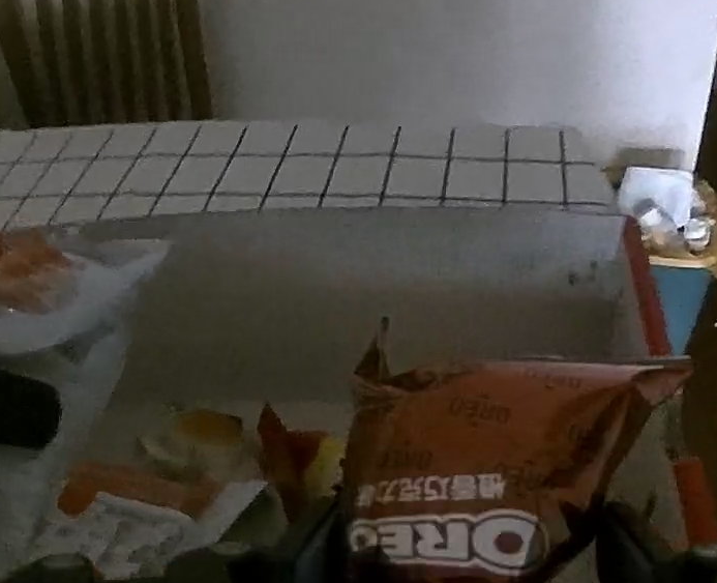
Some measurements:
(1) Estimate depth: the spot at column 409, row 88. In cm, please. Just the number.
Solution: 121.4
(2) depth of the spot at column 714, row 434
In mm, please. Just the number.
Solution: 1197
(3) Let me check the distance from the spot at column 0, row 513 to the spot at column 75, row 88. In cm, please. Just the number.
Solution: 122.9
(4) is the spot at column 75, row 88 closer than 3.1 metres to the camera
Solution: yes
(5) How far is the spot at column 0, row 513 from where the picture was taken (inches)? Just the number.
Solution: 6.6
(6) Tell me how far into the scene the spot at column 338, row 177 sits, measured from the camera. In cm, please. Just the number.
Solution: 50.2
